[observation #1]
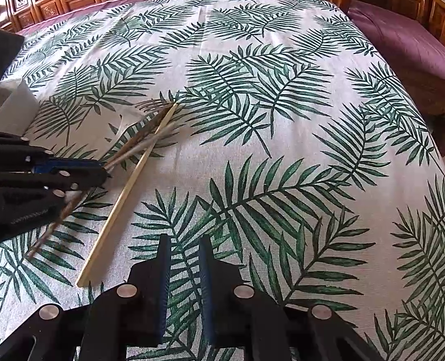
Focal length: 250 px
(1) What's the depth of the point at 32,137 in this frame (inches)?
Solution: 9.5
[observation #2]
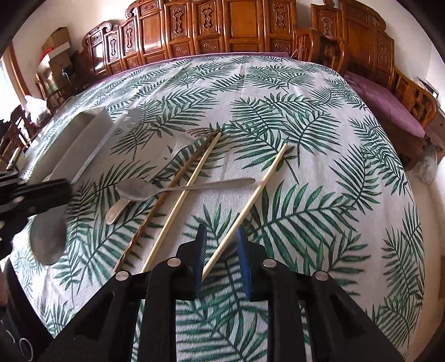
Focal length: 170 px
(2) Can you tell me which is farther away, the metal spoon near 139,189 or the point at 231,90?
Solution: point at 231,90
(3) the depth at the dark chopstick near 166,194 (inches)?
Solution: 6.8
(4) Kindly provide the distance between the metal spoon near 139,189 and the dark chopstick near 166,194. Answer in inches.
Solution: 1.2
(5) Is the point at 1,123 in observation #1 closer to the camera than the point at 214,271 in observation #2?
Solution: No
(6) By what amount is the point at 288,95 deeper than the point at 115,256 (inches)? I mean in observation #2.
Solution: 5.1
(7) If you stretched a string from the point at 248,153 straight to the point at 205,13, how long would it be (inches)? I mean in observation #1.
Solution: 14.0
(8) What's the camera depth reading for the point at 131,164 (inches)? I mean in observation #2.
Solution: 8.1
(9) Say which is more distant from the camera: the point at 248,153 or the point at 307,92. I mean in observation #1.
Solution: point at 307,92
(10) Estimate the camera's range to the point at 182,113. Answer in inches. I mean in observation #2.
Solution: 10.2
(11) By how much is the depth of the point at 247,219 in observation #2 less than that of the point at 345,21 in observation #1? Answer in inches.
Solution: 9.8
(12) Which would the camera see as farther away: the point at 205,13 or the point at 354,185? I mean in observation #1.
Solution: point at 205,13
